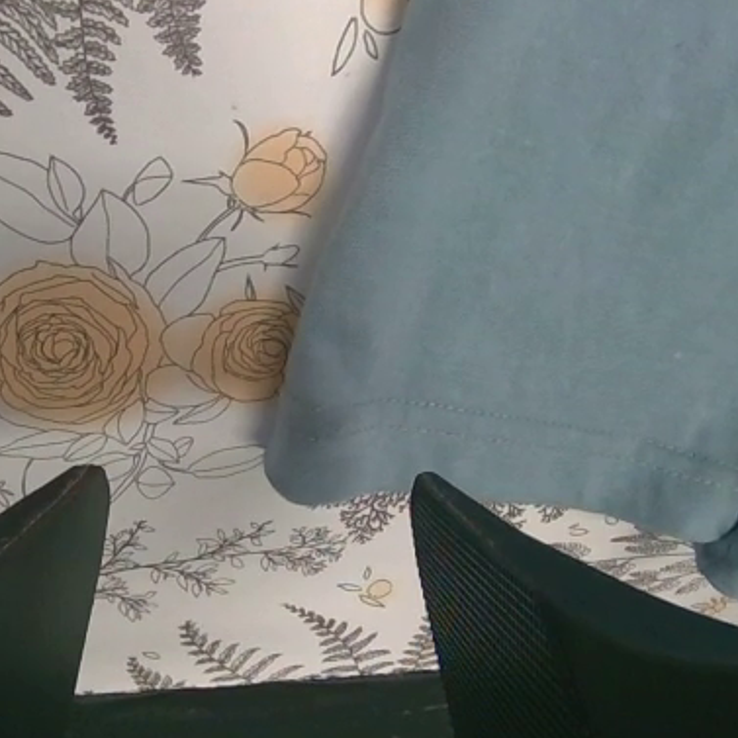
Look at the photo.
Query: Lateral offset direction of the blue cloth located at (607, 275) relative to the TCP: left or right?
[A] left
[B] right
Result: [B] right
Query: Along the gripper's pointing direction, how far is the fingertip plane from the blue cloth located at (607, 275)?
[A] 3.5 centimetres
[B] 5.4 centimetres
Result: [B] 5.4 centimetres
